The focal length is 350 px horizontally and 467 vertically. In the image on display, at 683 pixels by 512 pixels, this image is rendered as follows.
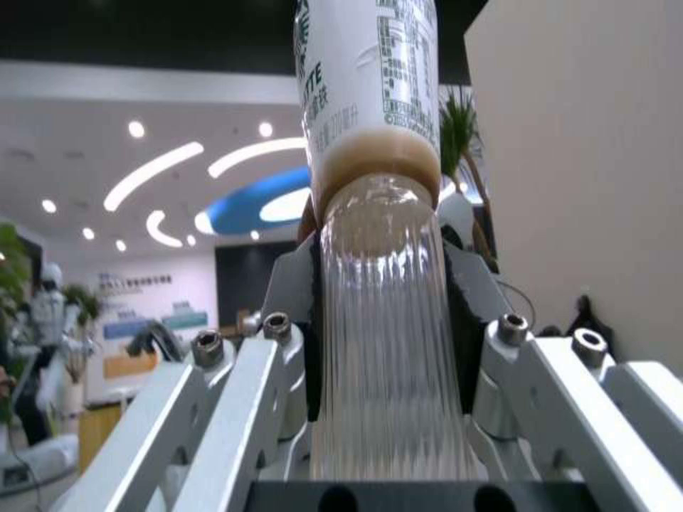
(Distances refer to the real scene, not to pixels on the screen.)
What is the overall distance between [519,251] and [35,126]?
4.220m

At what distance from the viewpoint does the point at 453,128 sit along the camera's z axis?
8.149 ft

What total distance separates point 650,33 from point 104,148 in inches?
176.34

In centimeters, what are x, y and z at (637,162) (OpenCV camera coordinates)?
(129.6, -31.1, 150.8)

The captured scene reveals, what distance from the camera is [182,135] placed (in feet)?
12.661

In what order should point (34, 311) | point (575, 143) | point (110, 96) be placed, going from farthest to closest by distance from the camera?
point (110, 96) → point (34, 311) → point (575, 143)

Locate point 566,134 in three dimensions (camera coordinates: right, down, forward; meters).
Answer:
(1.185, -0.488, 1.817)

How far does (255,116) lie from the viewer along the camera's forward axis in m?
3.919

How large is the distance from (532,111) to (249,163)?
11.701 ft

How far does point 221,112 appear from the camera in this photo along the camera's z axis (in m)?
3.711

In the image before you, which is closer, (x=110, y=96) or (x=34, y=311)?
(x=34, y=311)

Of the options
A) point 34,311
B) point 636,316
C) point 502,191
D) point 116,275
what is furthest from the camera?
point 116,275

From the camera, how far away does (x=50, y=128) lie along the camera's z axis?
3.296 metres

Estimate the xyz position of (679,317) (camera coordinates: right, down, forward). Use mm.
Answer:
(1370, 186, 1403)

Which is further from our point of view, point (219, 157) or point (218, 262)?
point (218, 262)

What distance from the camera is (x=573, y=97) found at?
176.7 cm

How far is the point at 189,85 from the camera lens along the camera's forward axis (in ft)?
11.421

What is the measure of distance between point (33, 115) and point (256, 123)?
2032 millimetres

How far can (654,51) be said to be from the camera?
1.427 metres

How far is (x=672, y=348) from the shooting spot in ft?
4.700

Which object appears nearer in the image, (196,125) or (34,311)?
(34,311)

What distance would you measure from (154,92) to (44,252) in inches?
125.32

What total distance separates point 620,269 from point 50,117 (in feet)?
14.504
